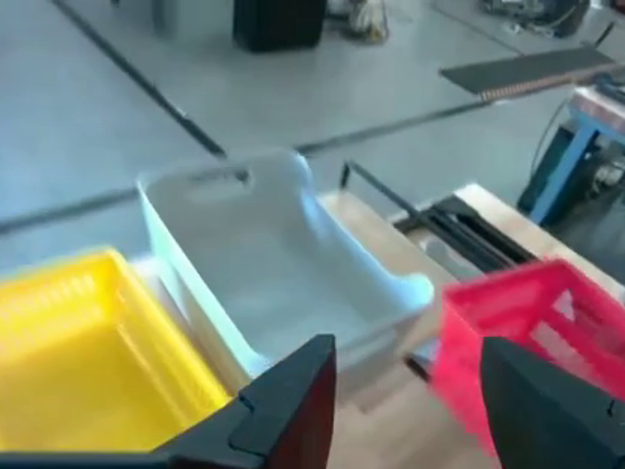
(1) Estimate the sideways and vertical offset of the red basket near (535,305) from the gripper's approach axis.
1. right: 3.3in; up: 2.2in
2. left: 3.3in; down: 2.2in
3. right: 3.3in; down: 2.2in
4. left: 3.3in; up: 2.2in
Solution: 3
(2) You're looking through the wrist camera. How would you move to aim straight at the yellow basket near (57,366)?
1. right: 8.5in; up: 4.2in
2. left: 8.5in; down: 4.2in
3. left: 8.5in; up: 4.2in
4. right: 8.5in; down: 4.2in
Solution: 2
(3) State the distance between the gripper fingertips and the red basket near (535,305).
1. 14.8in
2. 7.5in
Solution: 2
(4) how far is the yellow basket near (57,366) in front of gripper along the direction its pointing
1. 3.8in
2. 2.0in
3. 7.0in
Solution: 3
